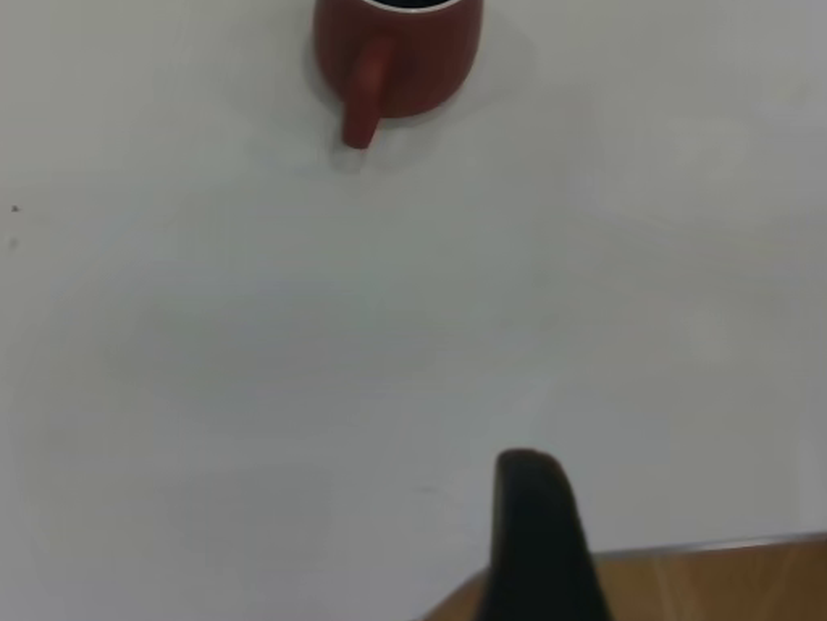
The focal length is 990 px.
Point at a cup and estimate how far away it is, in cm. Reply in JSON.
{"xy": [399, 20], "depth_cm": 49.6}
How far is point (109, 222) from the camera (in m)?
0.532
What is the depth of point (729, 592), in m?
1.432
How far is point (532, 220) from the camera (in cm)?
54.3
